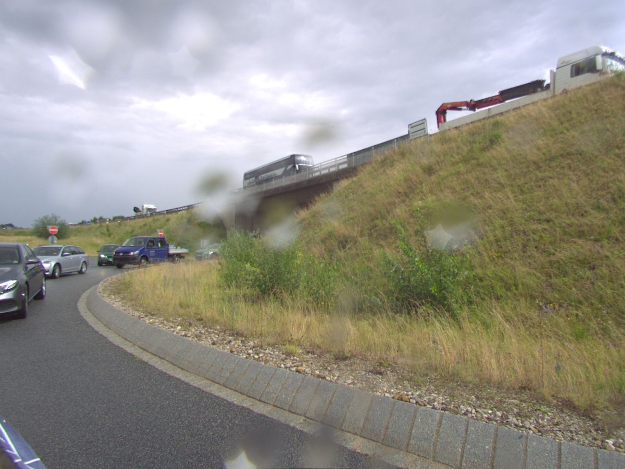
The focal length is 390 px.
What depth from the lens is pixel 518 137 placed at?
1299 centimetres

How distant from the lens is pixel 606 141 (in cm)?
978

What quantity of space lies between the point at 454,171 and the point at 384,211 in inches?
106

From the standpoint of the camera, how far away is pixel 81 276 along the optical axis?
710 inches

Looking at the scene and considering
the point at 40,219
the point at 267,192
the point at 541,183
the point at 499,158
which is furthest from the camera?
the point at 40,219

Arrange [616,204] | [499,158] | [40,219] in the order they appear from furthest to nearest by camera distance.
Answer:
1. [40,219]
2. [499,158]
3. [616,204]

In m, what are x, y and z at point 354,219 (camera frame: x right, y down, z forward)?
(1.57, -0.55, 14.43)

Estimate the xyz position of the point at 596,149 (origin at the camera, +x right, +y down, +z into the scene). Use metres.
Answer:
(7.01, -2.03, 9.67)

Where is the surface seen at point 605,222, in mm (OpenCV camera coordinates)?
(5346, -209, 7147)

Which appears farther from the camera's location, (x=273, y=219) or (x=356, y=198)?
(x=273, y=219)

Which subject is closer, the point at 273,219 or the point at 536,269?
the point at 536,269

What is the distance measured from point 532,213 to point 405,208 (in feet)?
14.3

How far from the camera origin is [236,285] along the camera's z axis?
9.18m

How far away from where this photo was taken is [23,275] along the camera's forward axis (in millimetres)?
7423

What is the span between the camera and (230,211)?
49303 mm

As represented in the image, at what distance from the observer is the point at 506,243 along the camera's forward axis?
8.05m

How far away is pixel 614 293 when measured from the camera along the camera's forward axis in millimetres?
5624

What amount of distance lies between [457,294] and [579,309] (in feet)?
5.55

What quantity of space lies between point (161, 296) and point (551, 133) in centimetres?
1164

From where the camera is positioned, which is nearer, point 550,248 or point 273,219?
point 550,248

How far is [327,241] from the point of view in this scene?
13.5 meters

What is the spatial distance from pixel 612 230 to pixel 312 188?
2704 centimetres

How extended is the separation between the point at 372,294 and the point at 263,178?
1570 inches
